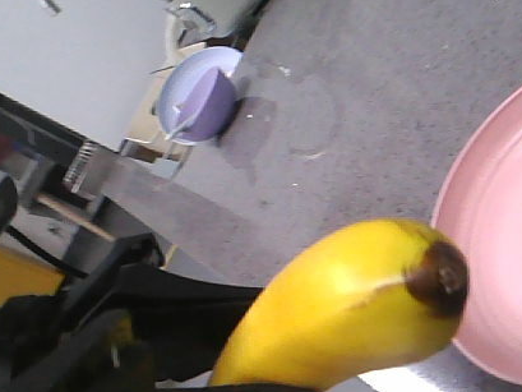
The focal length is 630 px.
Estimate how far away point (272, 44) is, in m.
0.997
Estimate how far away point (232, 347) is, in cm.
21.8
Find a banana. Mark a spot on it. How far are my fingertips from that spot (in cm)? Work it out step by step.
Where the fingertips would meet: at (347, 350), depth ≈ 11.7 cm
Banana: at (368, 300), depth ≈ 15.4 cm
Forward = object depth − fingertip depth = 15.4 − 11.7 = 3.7 cm
Right of the fingertips ≈ 0.6 cm
Down from the fingertips ≈ -0.2 cm
Distance = √(forward² + right² + down²) = √(3.7² + 0.6² + (-0.2)²) = 3.8 cm
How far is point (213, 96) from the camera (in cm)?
98.0
